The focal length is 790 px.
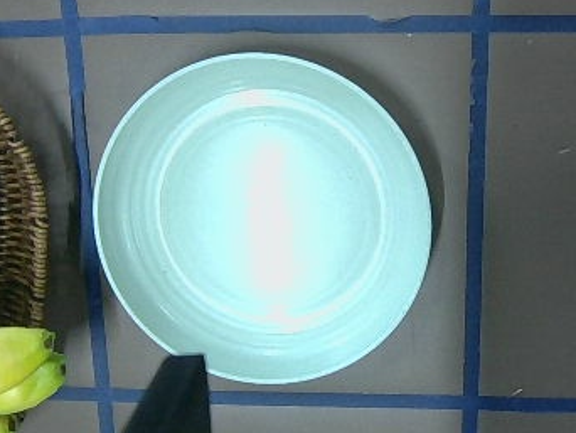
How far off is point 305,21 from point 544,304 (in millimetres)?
223

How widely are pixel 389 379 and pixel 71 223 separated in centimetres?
22.2

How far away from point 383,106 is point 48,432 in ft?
1.027

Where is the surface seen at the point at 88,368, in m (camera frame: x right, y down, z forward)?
(-0.128, 0.098, 0.536)

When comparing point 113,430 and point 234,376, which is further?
point 113,430

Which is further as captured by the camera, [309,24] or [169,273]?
[169,273]

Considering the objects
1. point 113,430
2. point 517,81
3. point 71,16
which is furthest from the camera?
point 113,430

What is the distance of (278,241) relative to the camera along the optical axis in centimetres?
48.1

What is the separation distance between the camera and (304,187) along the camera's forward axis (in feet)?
1.540

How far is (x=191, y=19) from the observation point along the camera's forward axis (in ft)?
1.514

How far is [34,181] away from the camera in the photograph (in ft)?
1.516

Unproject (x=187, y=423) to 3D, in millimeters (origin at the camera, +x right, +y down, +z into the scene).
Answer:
(-16, 34, 134)

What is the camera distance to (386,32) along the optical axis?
44.4 cm

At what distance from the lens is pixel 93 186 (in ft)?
1.641

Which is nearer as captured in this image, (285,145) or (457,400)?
(285,145)

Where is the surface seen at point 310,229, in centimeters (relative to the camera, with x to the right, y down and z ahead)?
(1.4, 0.8, 47.6)

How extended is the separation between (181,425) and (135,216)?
0.365 m

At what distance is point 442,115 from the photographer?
45.1 cm

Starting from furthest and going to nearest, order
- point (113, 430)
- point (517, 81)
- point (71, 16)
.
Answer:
point (113, 430)
point (71, 16)
point (517, 81)

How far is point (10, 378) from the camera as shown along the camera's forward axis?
0.436 m

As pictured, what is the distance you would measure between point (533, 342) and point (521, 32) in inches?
7.49

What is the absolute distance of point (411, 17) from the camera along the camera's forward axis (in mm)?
439

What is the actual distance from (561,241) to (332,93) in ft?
0.537
